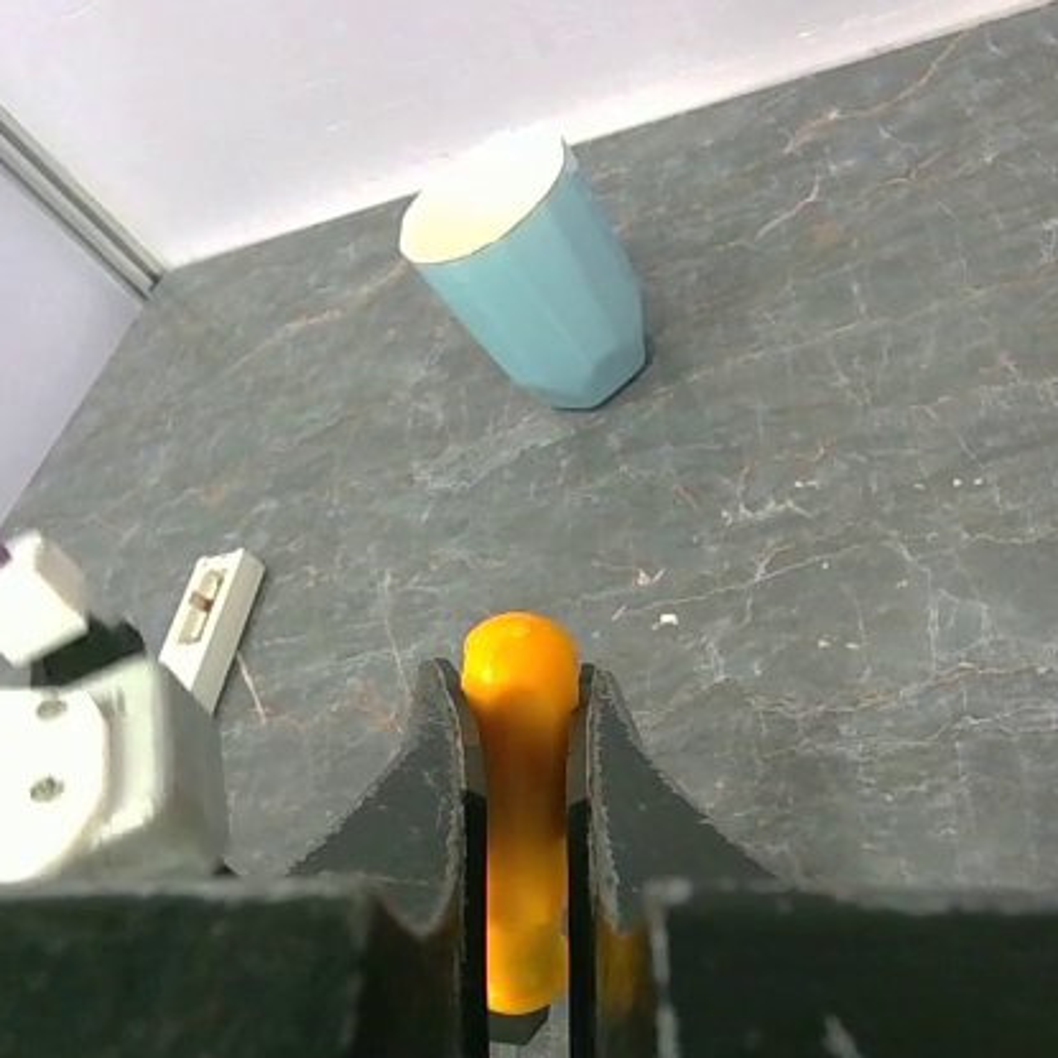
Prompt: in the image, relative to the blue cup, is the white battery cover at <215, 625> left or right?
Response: Left

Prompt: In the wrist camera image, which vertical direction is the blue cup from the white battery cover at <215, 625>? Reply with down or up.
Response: Up

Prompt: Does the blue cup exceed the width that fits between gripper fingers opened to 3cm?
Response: Yes

